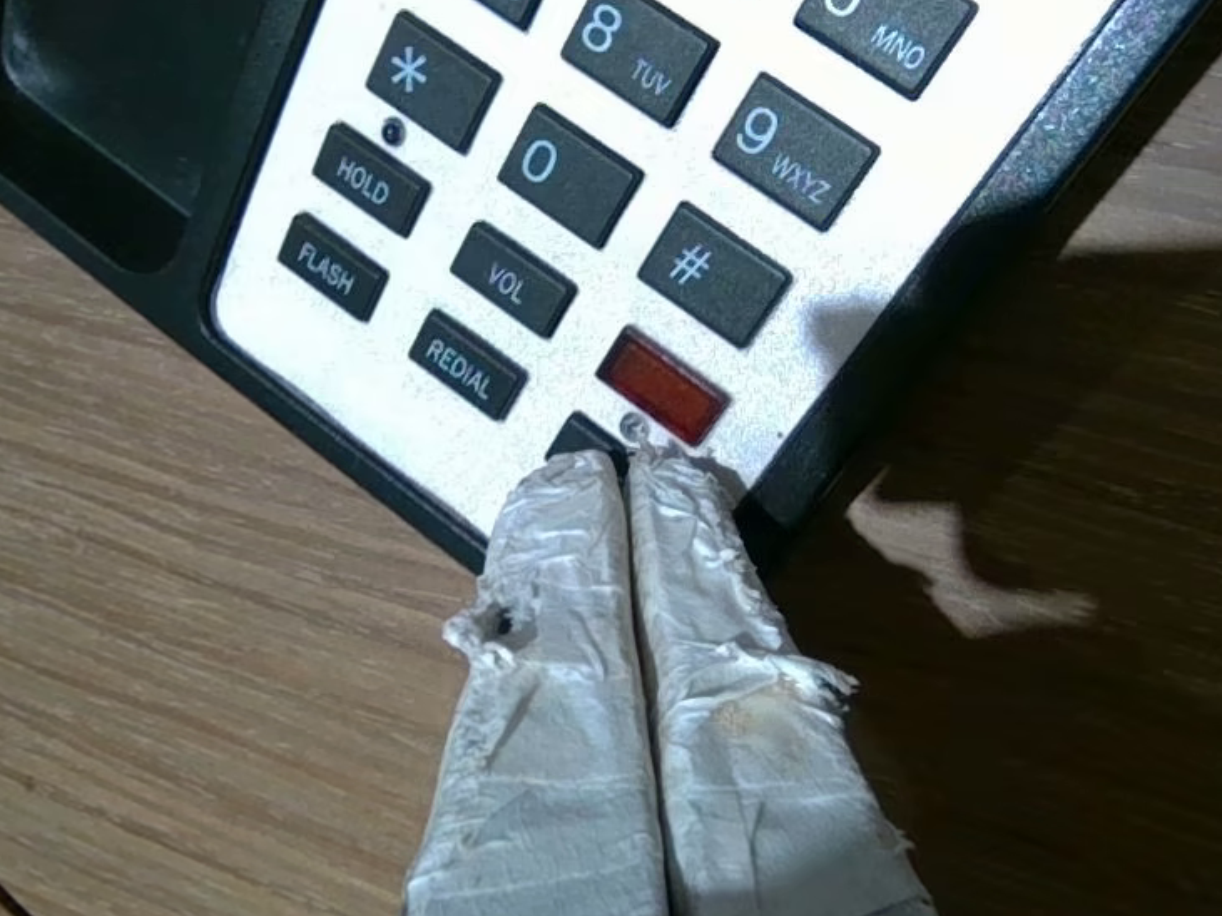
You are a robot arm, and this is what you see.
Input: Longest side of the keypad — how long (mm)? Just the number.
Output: 14
